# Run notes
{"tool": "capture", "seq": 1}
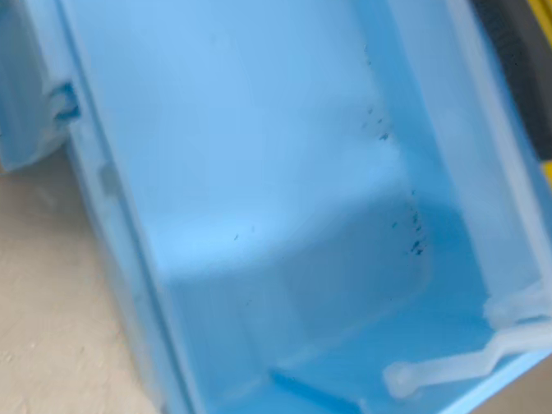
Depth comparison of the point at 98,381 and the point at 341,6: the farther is the point at 341,6.
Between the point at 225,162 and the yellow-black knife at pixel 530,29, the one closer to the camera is the yellow-black knife at pixel 530,29.
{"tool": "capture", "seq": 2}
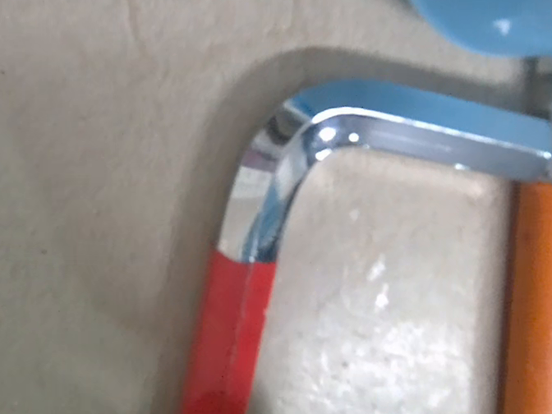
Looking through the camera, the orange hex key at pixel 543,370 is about 10.4 cm away.
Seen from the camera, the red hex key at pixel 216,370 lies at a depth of 9.0 cm.
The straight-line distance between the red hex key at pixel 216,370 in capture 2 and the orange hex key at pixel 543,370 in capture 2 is 5.7 cm.
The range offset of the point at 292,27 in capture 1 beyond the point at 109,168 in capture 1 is 11.0 cm.
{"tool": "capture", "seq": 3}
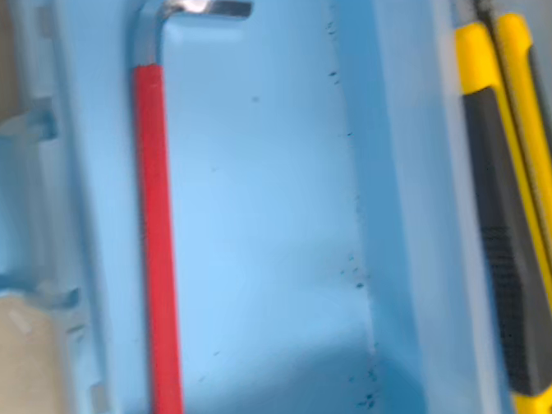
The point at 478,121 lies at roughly 17.7 cm from the camera.
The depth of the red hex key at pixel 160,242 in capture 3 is 20.3 cm.
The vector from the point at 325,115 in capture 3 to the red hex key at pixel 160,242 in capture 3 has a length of 9.5 cm.
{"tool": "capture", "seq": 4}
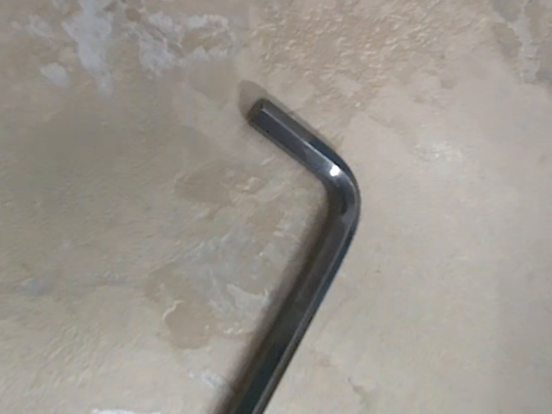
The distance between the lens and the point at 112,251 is 14.9 cm.
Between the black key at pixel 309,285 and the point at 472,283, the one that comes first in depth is the black key at pixel 309,285.
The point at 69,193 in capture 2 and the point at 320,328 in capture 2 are 4.9 cm apart.
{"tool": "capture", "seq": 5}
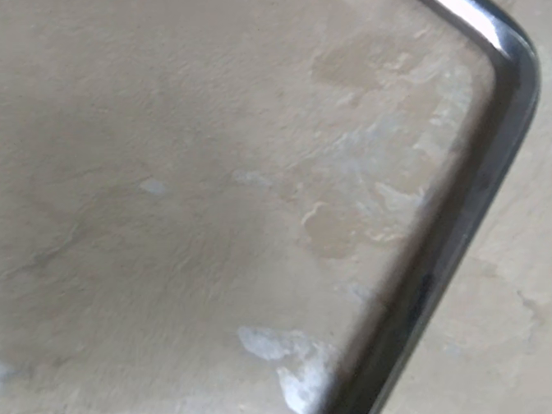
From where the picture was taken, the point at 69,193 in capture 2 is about 8.7 cm away.
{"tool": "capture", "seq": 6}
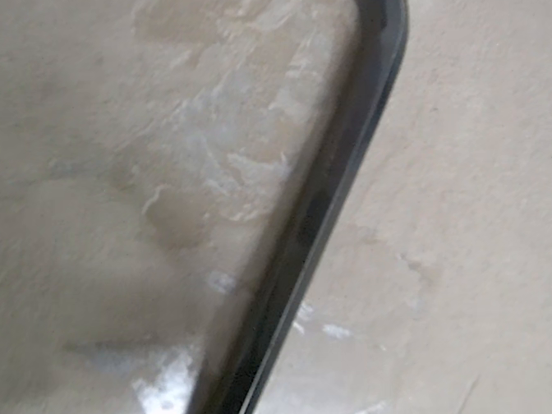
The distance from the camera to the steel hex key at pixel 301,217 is 11.8 cm.
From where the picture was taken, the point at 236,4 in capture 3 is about 22.0 cm away.
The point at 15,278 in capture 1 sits 18.4 cm from the camera.
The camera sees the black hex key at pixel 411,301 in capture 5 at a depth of 13.9 cm.
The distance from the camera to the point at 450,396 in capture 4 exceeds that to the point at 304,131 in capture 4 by 3.0 cm.
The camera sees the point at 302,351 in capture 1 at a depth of 22.9 cm.
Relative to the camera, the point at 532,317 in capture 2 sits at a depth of 10.3 cm.
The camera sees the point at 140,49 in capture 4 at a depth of 15.1 cm.
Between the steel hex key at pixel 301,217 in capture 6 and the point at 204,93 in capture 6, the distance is 3.2 cm.
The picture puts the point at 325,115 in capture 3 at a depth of 25.0 cm.
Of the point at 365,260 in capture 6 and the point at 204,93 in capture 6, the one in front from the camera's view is the point at 204,93 in capture 6.
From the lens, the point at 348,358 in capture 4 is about 17.8 cm away.
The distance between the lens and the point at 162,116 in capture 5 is 12.2 cm.
